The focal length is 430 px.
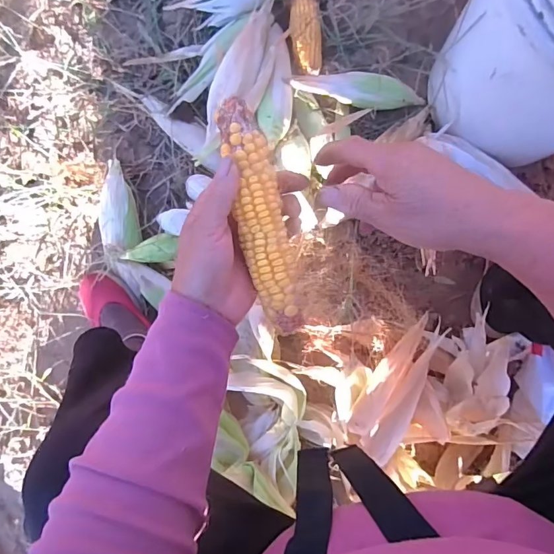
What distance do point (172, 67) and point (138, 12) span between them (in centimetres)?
12.8

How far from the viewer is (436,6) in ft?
2.411

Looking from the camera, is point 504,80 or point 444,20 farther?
point 444,20

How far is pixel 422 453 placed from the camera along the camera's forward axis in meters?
0.763

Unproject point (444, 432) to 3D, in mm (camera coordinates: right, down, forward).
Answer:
(245, 227, 639)

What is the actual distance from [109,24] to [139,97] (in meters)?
0.168

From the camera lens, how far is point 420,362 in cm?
63.7

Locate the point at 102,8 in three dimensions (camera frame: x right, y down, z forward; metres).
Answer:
(-0.320, -0.490, 0.766)

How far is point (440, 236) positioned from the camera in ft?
0.921

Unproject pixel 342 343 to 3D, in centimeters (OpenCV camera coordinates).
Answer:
(10.4, 10.7, 69.3)

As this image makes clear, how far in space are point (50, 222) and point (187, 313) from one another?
0.640m

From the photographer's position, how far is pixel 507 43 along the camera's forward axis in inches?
19.58

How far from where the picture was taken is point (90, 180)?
2.475 feet

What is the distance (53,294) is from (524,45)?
84.2 centimetres

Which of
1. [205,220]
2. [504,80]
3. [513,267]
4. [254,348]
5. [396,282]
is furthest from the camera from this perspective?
[254,348]

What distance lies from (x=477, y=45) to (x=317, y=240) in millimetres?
355

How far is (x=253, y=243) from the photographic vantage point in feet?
1.044

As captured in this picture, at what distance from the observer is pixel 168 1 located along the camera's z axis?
74.1 centimetres

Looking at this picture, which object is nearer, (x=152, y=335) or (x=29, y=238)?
(x=152, y=335)

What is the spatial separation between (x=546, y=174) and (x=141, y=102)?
2.373ft

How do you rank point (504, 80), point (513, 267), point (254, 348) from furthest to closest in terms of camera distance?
1. point (254, 348)
2. point (504, 80)
3. point (513, 267)

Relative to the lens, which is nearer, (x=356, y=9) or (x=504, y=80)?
(x=504, y=80)

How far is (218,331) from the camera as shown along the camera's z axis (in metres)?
0.319
